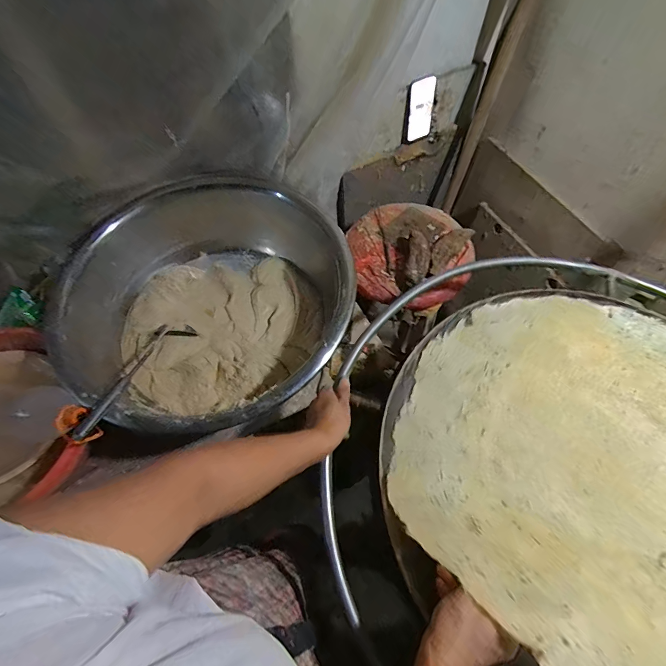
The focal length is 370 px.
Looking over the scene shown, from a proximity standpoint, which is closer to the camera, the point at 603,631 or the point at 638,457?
the point at 603,631

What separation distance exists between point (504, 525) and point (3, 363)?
3.144ft

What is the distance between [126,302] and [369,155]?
74.5cm

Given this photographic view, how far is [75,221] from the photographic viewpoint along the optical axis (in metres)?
0.871

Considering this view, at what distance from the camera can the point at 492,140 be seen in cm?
108.8

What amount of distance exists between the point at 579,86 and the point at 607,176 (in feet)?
0.714

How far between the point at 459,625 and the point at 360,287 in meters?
0.655

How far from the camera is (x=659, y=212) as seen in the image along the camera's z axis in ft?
2.642

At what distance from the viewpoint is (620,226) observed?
0.895m

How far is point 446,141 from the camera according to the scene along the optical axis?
1.131 metres

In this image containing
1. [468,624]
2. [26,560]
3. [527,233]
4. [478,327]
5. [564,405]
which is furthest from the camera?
[527,233]

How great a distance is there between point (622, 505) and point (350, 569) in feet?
2.617

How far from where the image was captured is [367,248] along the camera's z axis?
0.927 metres

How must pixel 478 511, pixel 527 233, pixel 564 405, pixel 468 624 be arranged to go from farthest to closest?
pixel 527 233 → pixel 564 405 → pixel 478 511 → pixel 468 624

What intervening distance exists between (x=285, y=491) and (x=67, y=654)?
3.888ft

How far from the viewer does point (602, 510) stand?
1.667 ft

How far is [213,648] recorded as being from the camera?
0.238 meters

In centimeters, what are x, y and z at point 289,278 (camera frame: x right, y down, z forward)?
(-10.9, -13.8, 93.2)

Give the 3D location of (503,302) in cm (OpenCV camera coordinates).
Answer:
(31.4, -5.7, 68.6)

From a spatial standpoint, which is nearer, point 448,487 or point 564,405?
point 448,487

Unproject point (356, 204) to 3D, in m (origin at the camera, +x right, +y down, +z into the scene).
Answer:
(0.072, -0.396, 1.150)

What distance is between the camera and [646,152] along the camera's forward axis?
793 millimetres

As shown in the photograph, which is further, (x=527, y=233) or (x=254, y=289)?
(x=527, y=233)
